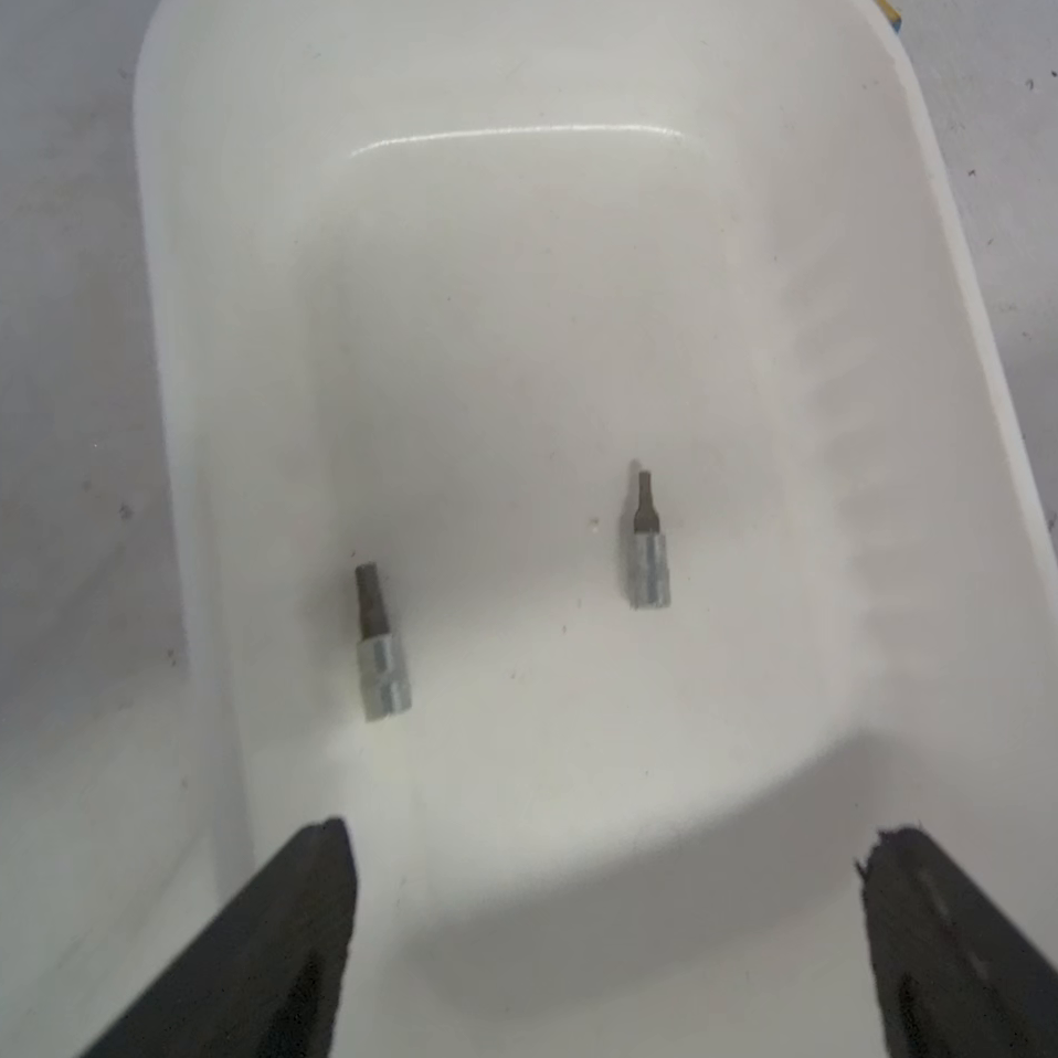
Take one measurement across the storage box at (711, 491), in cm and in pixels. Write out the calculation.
Physical size ≈ 16.4 cm
Endpoints: (178, 560), (1024, 452)
Apparent size = √((1024 − 178)² + (560 − 452)²) = 853 px
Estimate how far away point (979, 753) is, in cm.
18.0
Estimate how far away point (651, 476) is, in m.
0.207
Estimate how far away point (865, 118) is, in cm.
18.5
